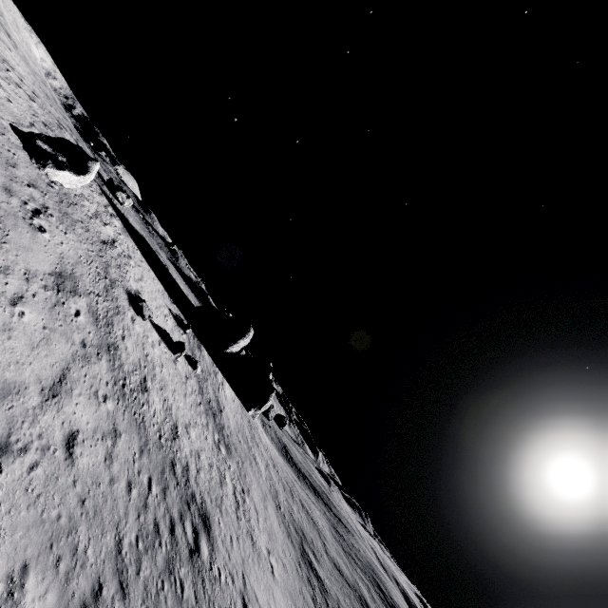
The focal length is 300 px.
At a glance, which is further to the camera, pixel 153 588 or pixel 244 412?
pixel 244 412

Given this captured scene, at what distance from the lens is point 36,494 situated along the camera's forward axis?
8.02 metres

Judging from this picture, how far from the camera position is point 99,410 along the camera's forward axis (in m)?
12.6

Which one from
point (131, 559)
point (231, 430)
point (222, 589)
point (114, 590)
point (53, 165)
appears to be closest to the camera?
point (114, 590)

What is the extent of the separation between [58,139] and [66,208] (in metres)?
6.78

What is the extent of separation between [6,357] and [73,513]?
16.7 ft

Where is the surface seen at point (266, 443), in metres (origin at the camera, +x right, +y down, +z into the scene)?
(-6.22, 23.08, 50.41)

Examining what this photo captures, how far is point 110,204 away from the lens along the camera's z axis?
29641 millimetres

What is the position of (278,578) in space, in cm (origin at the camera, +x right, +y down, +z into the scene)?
(-180, 1955, 2169)

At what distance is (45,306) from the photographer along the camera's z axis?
1246 centimetres

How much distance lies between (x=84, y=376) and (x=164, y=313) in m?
17.7

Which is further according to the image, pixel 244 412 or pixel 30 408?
pixel 244 412

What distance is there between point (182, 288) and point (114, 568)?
44.0 meters

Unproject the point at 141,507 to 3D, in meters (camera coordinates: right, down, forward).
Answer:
(-6.38, 7.98, 11.91)

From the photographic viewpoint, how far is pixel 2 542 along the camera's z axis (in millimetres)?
6664

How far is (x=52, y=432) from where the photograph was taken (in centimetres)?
963

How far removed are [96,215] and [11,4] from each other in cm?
10386

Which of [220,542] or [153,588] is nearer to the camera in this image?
[153,588]

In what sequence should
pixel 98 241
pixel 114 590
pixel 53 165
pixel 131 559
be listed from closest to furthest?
1. pixel 114 590
2. pixel 131 559
3. pixel 53 165
4. pixel 98 241

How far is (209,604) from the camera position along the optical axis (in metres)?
12.6

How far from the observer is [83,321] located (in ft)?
48.6

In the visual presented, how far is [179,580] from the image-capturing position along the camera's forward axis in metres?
11.6

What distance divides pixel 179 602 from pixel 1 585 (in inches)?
278
